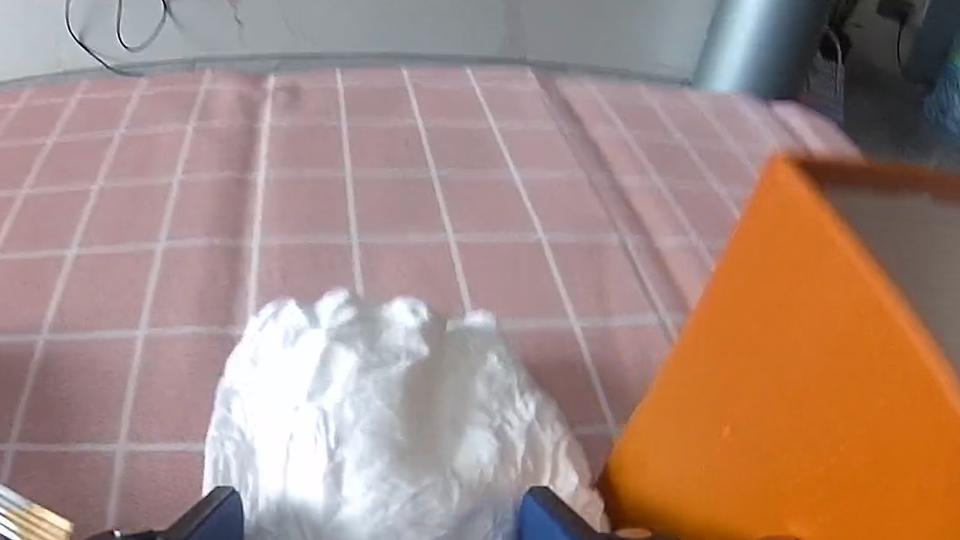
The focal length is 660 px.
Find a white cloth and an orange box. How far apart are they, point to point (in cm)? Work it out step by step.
White cloth: pixel (381, 440), depth ~ 13.5 cm
Orange box: pixel (875, 384), depth ~ 7.8 cm
Gap in the image plane ~ 7.4 cm
Depth gap = 13.5 - 7.8 = 5.7 cm
Total distance = sqrt(gap in the image plane**2 + depth gap**2) = sqrt(7.4**2 + 5.7**2) = 9.3 cm
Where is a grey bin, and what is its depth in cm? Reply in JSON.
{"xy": [772, 11], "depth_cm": 100.7}
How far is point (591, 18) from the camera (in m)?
1.236
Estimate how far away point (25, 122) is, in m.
0.308
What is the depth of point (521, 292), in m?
0.239
